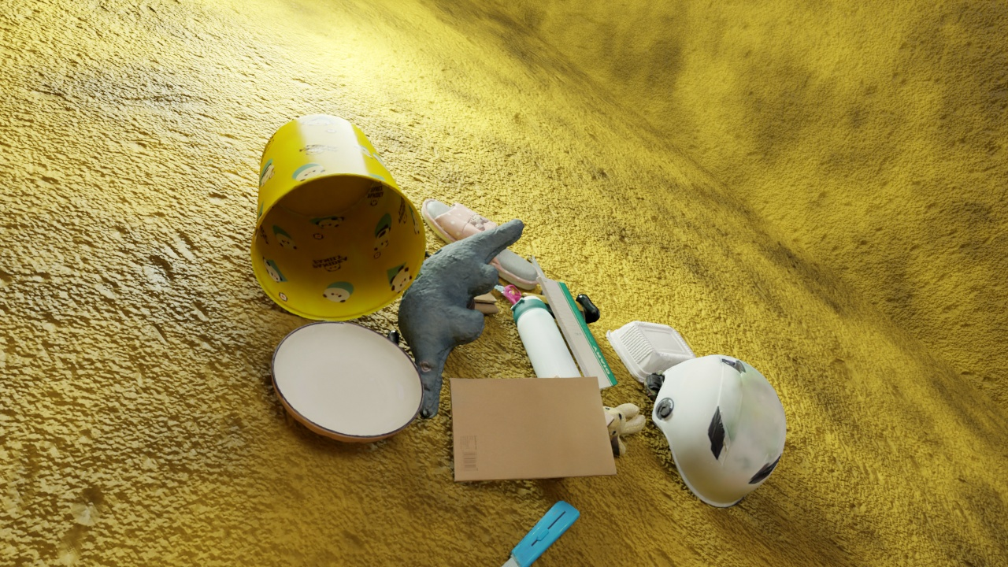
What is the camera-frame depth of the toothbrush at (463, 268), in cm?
130.3
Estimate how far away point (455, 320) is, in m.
1.00
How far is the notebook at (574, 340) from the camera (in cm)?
124.0
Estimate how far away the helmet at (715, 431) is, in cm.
120.2
